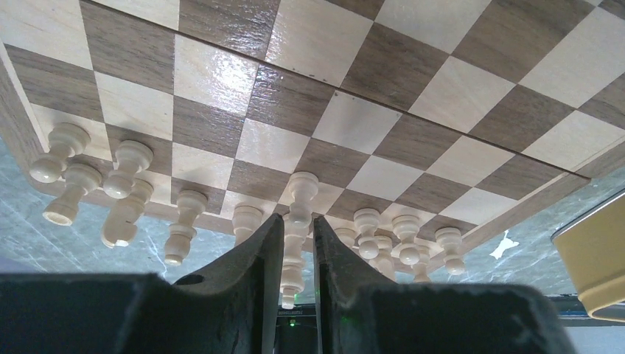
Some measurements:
In the left-right direction, the tall tan chessman at (292, 254) is displaced from the claw by five millimetres to the left.
Ignoring sideways offset, the chequered wooden board at (368, 125) is ahead of the fingertips along the gripper's pointing direction by twenty-five millimetres.
Compared with the jaws, the chequered wooden board at (368, 125) is off to the right.
